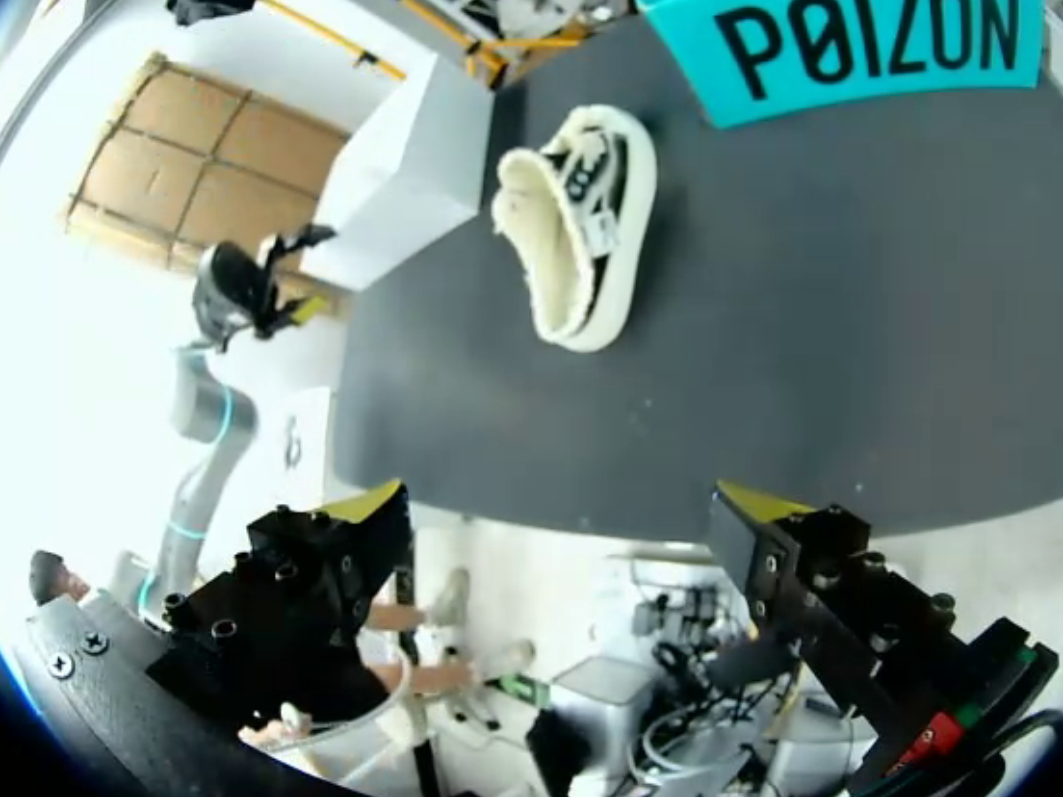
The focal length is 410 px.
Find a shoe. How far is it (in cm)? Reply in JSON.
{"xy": [570, 205], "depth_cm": 30.5}
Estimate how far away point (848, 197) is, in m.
0.252
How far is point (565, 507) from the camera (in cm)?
35.1
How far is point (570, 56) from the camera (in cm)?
52.9
